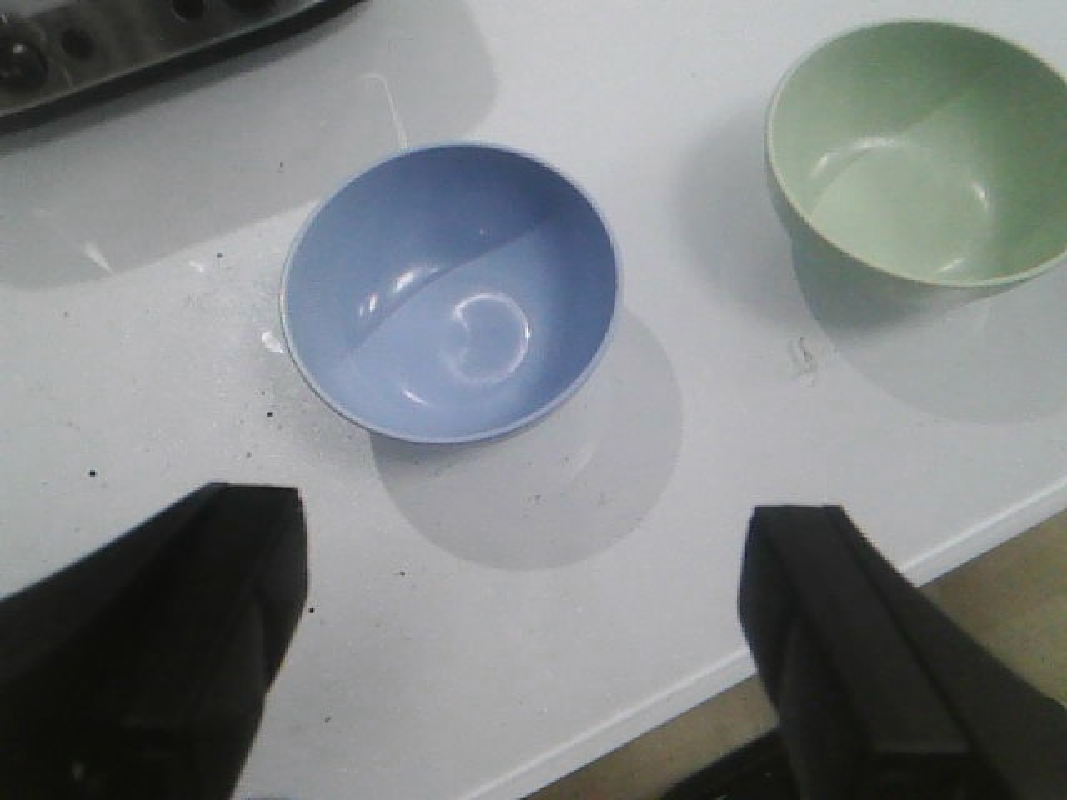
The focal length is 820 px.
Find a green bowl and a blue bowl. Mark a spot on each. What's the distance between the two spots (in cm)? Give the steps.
Green bowl: pixel (917, 134), depth: about 39.2 cm
Blue bowl: pixel (450, 287), depth: about 37.3 cm
Difference across the image: about 23.3 cm
Depth difference = 39.2 - 37.3 = 1.9 cm
Distance = sqrt(difference across the image^2 + depth difference^2) = sqrt(23.3^2 + 1.9^2) = 23.4 cm
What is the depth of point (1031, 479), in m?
0.332
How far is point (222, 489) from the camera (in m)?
0.105
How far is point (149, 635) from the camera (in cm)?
8.1
